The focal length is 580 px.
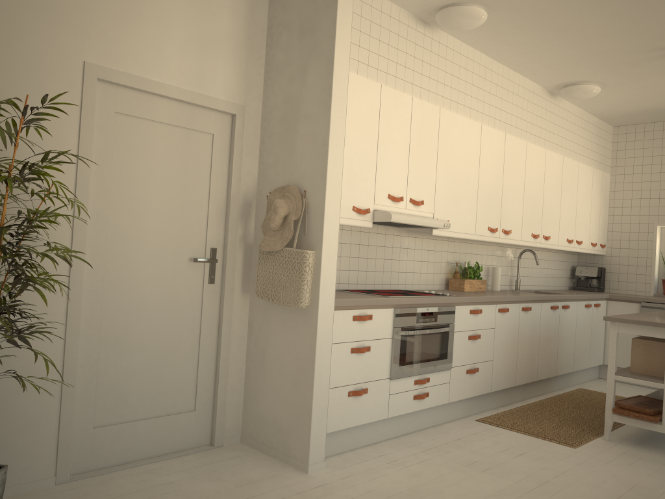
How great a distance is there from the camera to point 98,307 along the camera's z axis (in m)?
2.89

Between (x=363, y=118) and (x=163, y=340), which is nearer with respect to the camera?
(x=163, y=340)

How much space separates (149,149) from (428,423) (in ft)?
8.53

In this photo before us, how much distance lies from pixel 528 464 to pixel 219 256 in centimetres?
222

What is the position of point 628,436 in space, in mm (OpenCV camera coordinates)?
(2138, 1380, 4163)

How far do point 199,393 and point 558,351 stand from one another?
3.58 m

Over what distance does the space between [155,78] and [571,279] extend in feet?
18.4

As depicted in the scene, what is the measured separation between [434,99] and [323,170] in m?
1.55

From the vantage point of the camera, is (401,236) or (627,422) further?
(401,236)

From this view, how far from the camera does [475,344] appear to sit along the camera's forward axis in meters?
4.36

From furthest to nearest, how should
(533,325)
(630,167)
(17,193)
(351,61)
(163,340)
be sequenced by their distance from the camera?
1. (630,167)
2. (533,325)
3. (351,61)
4. (163,340)
5. (17,193)

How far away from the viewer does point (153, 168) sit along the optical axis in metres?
3.09

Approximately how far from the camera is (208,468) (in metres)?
3.07

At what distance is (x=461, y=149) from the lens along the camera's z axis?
178 inches

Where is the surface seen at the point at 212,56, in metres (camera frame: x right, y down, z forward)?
(-0.69, -1.07, 3.28)

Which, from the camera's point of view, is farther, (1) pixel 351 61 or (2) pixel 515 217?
(2) pixel 515 217

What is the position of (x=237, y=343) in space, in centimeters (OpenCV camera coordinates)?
(-57, 59, 347)

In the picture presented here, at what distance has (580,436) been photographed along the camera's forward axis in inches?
159

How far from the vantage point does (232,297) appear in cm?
342

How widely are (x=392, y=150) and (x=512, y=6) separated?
4.03 feet

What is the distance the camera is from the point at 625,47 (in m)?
4.42

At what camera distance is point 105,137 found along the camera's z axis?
2891mm

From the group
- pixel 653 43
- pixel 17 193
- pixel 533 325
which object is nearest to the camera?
pixel 17 193
